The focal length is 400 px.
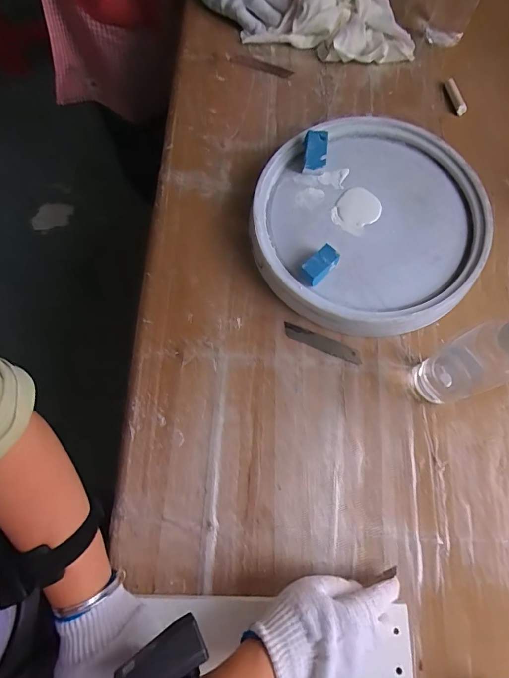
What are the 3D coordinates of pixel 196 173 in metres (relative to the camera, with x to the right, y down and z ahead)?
(-0.081, -0.231, 0.554)

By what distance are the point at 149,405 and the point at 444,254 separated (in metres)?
0.404

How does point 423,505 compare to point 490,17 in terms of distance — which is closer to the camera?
point 423,505

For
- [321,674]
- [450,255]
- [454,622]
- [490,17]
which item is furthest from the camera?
[490,17]

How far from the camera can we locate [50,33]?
2.965ft

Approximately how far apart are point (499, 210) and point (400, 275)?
18.4cm

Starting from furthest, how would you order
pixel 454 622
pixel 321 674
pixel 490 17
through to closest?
1. pixel 490 17
2. pixel 454 622
3. pixel 321 674

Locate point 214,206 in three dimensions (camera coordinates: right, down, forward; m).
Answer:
(-0.055, -0.179, 0.537)

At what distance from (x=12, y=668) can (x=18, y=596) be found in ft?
0.387

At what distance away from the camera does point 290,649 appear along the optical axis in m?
0.322

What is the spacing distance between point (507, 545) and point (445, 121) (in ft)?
1.864

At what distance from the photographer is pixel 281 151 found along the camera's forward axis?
20.79 inches

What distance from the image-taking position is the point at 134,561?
421mm

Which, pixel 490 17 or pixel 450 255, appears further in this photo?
pixel 490 17

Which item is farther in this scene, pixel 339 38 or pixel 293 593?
pixel 339 38

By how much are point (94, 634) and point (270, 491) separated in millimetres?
201

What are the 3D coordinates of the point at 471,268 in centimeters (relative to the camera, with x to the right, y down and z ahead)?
(26.1, -8.5, 47.9)

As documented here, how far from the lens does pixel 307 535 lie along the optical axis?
426 mm

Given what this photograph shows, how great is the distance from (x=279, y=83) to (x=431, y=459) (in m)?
0.566

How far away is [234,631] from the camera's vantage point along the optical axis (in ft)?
1.271

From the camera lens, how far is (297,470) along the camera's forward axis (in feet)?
1.438

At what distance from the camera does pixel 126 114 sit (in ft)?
3.404

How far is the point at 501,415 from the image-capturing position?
0.457 m
